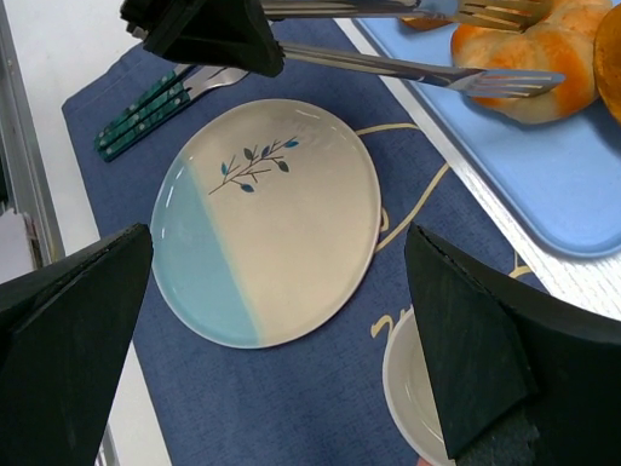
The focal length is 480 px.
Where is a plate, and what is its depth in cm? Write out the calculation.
Pixel: (264, 226)
Edge pixels: (218, 343), (312, 106)
Apparent span = sqrt((312 - 218)^2 + (343 - 106)^2) = 255 px
True span ≈ 20.7 cm
Depth = focal length * true span / apparent span = 480 * 20.7 / 255 = 39.0 cm
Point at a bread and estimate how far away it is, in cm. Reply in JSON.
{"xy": [557, 45], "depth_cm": 29.9}
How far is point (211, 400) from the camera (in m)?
0.365
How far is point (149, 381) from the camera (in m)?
0.391
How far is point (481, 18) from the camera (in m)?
0.298
